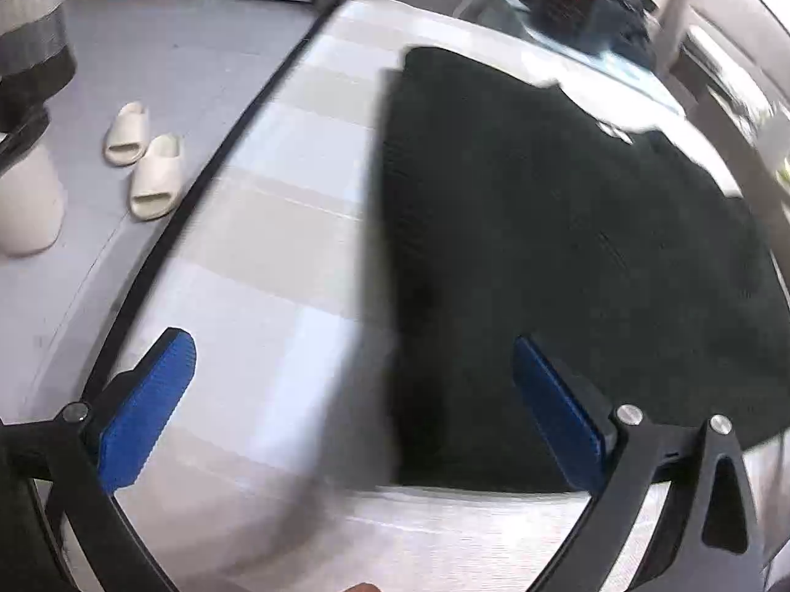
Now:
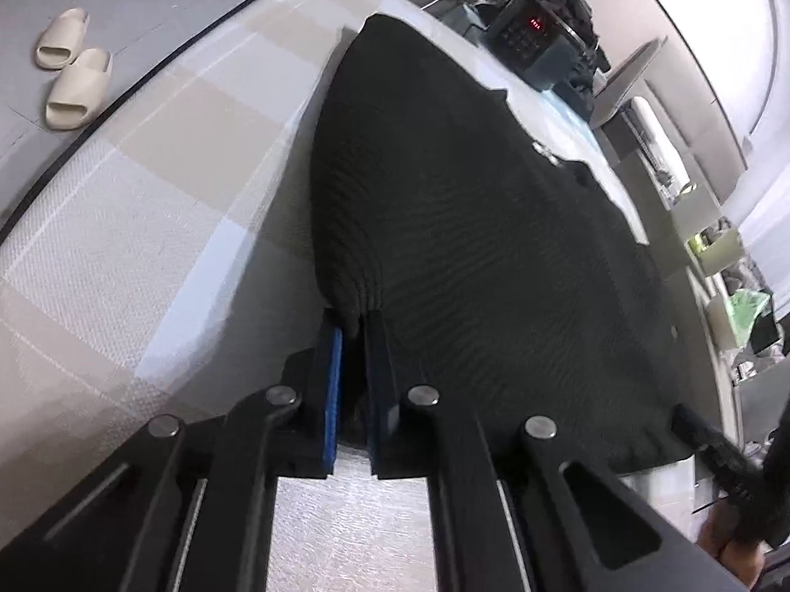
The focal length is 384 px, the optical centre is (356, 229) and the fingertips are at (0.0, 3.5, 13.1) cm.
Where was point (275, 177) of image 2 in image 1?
[350, 255]
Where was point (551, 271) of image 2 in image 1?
[633, 261]
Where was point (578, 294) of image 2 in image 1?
[665, 276]
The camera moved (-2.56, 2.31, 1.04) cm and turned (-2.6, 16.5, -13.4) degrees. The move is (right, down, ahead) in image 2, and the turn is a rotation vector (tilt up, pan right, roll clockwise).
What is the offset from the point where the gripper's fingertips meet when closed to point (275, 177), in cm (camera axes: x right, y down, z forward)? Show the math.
In image 1: (350, 255)
Lens distortion: small
Corrected for the turn = (350, 255) rotated by (2.6, -16.5, 13.4) degrees = (233, 223)
Disparity in y = 223 - 177 = 46 px
Pixels from centre = 223 - 229 = -6 px
Depth = (focal length · move down - pixels from centre · move ahead) / disparity = (384 · 2.31 - (-6) · 1.04) / 46 = (887.04 - (-6.24)) / 46 = 893.28 / 46 = 19.4 cm
Right of the camera = (x - centre x) · depth / focal length = (275 - 356) · 19.4 / 384 = -4.1 cm
Down from the camera = (y - centre y) · depth / focal length = (177 - 229) · 19.4 / 384 = -2.6 cm
From the fingertips = (right, down, depth) - fingertips = (-4.1, -2.6, 19.4) - (0.0, 3.5, 13.1) = (-4.1, -6.1, 6.3) cm
Would closing now pinch that exact spot? no
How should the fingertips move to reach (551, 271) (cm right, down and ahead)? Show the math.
In image 1: (633, 261)
Lens distortion: too large to triangulate
Depth ≈ 25.7 cm
Right of the camera ≈ 14.4 cm
Down from the camera ≈ 3.2 cm
From the fingertips = (right, down, depth) - fingertips = (14.4, 3.2, 25.7) - (0.0, 3.5, 13.1) = (14.4, -0.3, 12.6) cm
Would closing now pinch that exact spot? no
